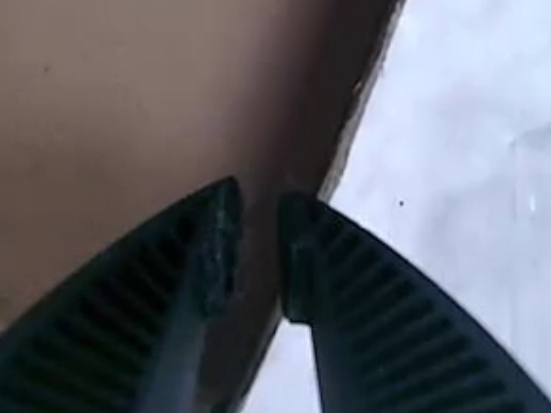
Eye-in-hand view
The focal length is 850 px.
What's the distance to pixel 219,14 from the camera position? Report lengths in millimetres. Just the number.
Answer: 218
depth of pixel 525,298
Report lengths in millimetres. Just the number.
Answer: 198
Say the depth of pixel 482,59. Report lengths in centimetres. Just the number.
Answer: 21.4
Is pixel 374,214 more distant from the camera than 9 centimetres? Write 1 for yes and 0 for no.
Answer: 1
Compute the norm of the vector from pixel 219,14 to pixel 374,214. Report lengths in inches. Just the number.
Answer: 2.6
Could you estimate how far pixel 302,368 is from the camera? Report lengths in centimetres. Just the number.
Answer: 19.5
